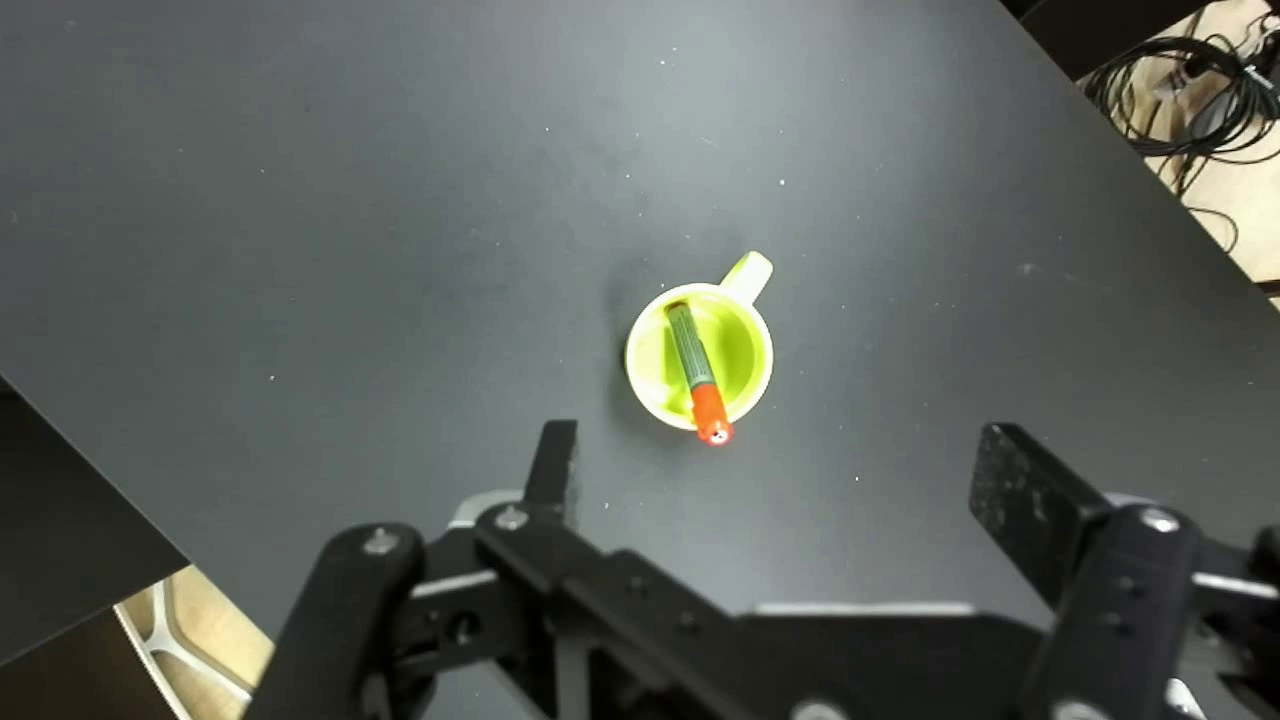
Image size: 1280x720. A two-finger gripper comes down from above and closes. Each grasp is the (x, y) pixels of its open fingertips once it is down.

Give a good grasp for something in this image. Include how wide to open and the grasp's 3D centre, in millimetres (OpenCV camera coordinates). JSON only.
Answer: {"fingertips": [[695, 442], [768, 312]], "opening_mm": 90, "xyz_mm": [53, 8, 442]}

